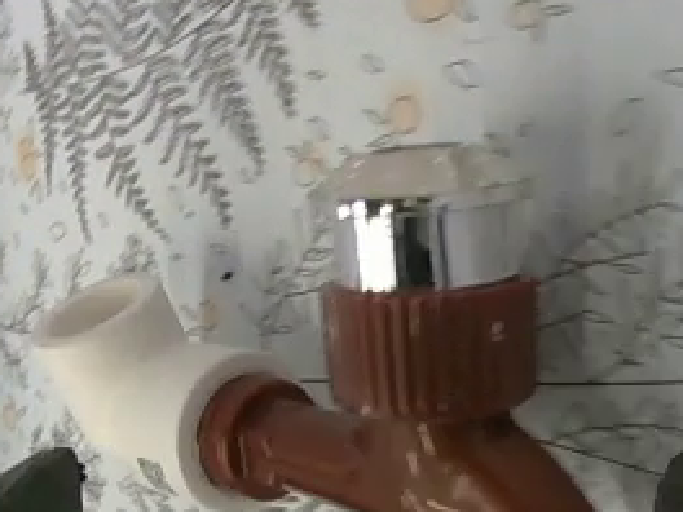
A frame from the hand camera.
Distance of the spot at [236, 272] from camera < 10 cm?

No

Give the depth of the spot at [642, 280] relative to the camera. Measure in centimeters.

17.6 cm

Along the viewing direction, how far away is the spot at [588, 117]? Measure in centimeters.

18.3 cm

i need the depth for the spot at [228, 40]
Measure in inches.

10.2 in

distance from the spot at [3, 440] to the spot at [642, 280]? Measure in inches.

10.8 in

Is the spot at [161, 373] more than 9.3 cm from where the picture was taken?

Yes

